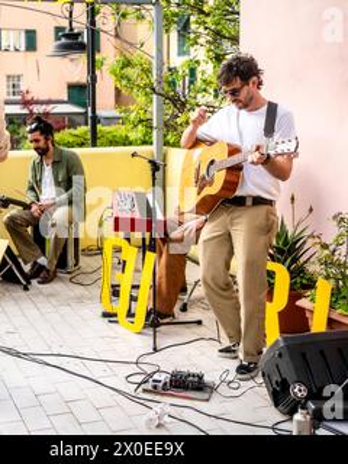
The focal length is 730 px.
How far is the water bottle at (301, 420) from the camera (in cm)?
323.8
